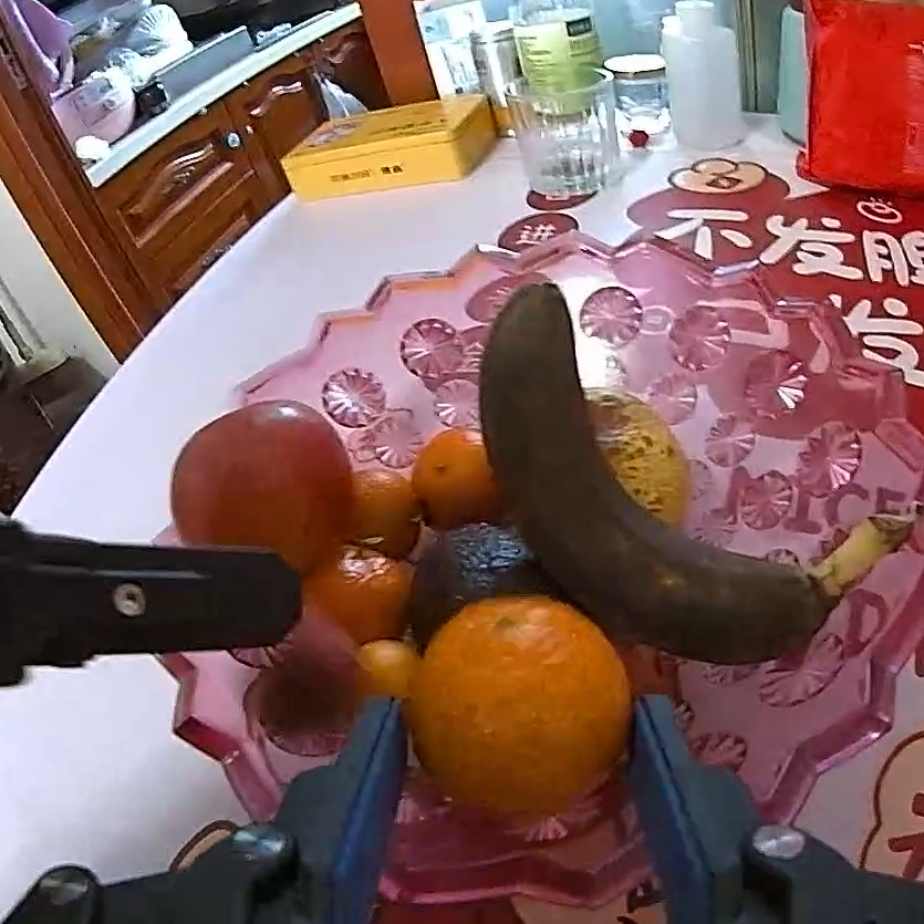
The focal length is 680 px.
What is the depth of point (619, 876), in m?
0.140
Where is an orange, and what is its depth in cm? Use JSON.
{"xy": [516, 710], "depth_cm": 10.9}
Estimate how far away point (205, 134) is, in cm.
121.7
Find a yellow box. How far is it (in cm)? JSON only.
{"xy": [436, 141], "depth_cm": 49.6}
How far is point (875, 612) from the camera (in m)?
0.169
